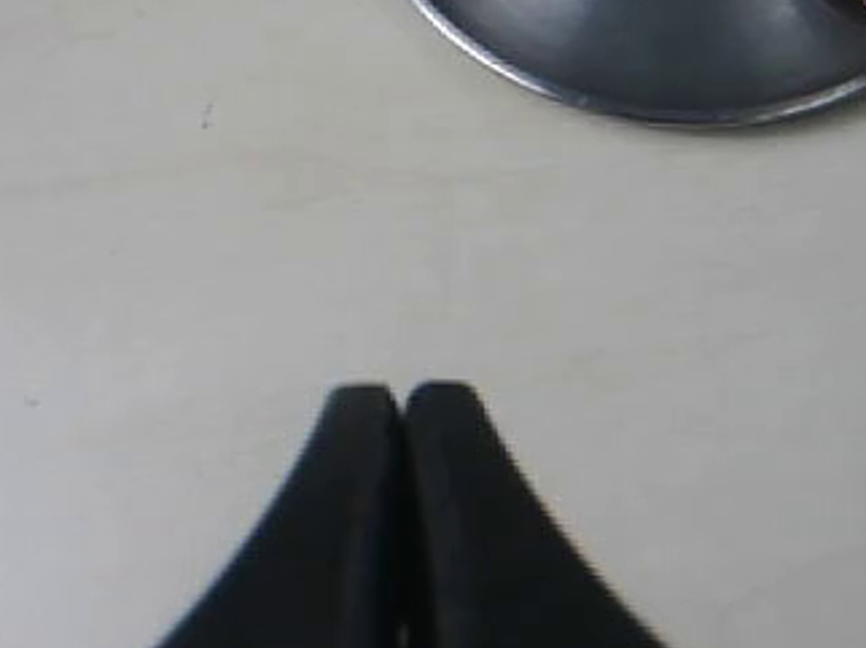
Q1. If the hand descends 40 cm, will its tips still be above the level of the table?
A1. No

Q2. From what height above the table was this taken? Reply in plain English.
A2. The camera is at 35.6 cm.

